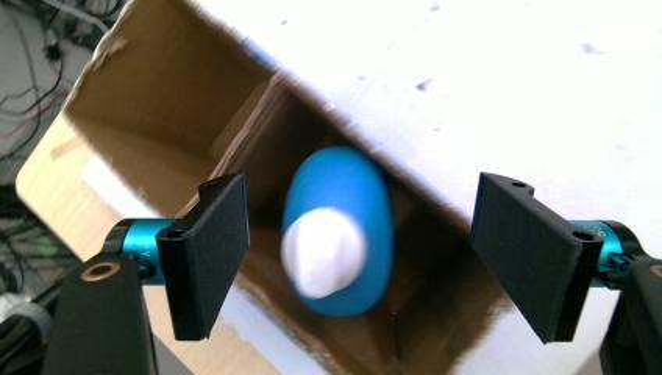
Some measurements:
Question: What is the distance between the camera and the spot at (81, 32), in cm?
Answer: About 117.4 cm.

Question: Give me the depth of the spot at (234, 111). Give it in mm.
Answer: About 343 mm.

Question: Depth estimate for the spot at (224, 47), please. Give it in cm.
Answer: About 26.5 cm.

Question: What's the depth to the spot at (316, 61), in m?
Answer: About 0.336 m.

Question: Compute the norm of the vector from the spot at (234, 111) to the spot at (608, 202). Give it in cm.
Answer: About 34.9 cm.

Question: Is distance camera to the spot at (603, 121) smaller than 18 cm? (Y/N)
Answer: N.

